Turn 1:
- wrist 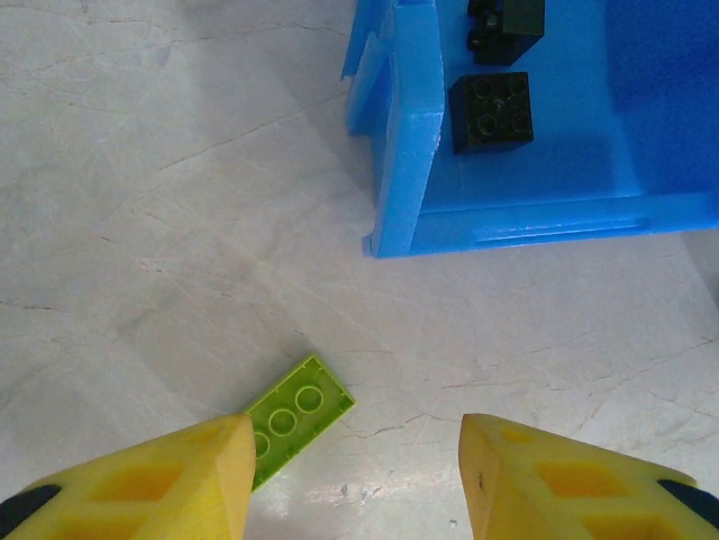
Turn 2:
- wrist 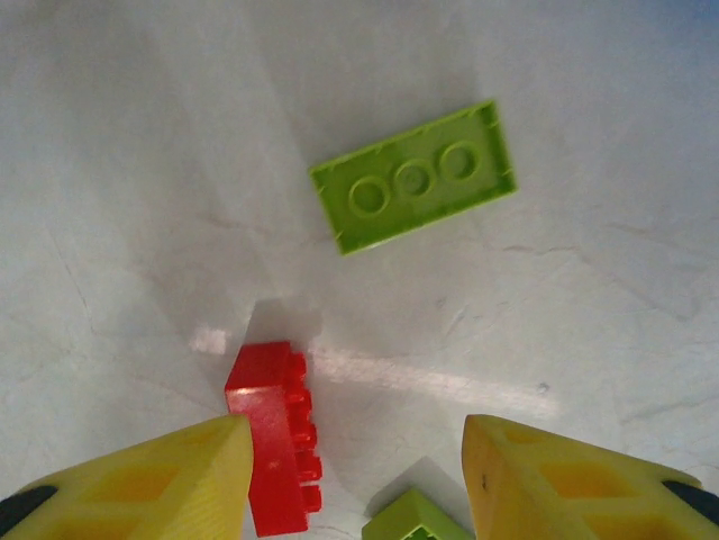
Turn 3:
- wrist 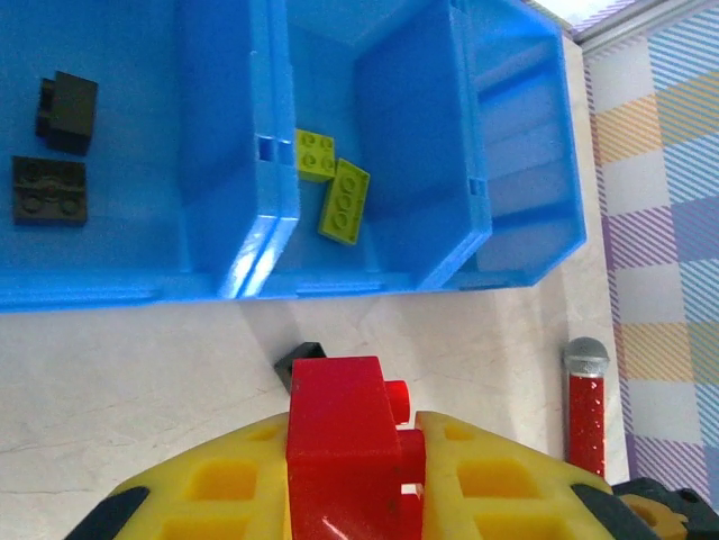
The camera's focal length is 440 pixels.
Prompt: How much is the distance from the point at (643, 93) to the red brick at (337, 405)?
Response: 81.3 cm.

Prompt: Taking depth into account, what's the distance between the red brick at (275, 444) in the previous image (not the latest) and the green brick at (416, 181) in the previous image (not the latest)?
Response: 10.0 cm.

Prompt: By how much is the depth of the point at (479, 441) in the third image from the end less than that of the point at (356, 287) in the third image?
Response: 22.4 cm.

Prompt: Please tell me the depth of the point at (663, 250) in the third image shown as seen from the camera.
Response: 66.2 cm.

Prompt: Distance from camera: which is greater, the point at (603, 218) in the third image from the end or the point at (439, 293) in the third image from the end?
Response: The point at (439, 293) in the third image from the end.

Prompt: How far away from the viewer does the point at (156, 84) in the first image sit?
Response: 20.3 cm.

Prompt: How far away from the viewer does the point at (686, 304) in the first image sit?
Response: 24.0 cm.

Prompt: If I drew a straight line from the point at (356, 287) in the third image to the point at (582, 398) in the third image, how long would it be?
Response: 37.5 cm.

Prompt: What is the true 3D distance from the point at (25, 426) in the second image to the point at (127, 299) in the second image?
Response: 7.2 cm.

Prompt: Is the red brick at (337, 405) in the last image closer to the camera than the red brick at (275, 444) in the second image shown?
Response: Yep.

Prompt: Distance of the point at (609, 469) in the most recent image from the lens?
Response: 60.6 cm.

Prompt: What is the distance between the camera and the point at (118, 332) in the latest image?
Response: 25.9 cm.

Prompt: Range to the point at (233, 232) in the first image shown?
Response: 20.9 cm.

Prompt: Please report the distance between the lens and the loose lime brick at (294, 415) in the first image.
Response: 20.2 cm.

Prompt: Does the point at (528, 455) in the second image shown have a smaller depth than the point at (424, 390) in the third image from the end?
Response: Yep.

